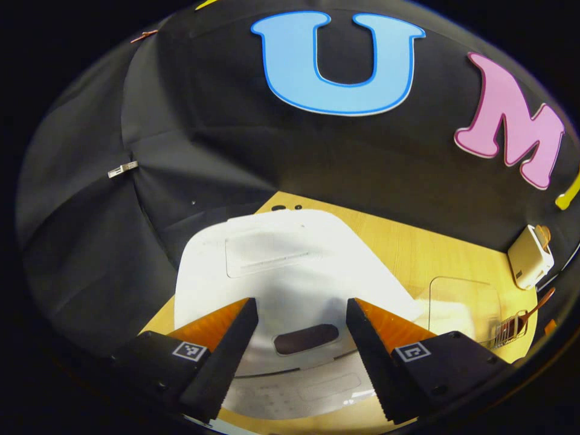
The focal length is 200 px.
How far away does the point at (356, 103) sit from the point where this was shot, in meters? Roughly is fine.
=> 0.30 m or so.
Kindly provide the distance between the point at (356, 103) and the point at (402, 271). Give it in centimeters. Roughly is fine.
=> It comes to 45 cm.
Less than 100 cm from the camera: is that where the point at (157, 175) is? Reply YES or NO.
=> YES
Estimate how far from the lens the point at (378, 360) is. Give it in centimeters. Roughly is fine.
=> 7 cm from the camera.
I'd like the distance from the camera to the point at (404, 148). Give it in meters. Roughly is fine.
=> I'd estimate 0.34 m.
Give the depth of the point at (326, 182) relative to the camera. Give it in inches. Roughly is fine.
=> Maybe 21 in.
